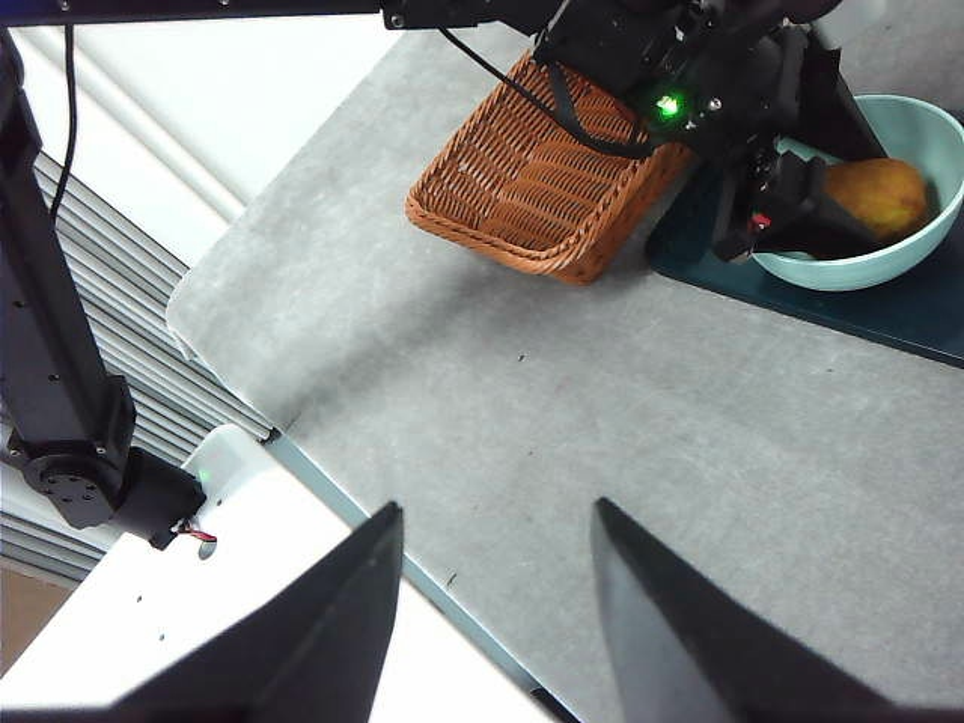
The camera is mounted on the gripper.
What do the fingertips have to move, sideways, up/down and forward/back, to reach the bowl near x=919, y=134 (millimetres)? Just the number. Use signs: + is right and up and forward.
+229, +52, +282
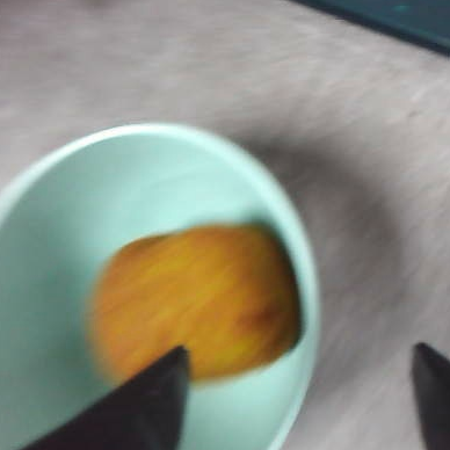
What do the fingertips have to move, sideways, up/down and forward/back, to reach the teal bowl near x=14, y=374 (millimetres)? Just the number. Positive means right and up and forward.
-93, -31, +39
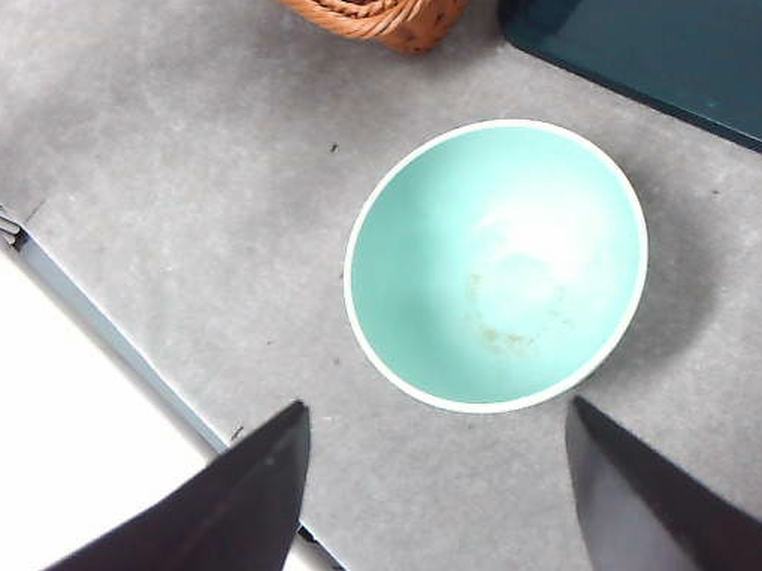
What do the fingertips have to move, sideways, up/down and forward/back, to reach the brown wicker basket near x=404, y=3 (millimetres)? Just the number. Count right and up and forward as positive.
-15, +70, +229
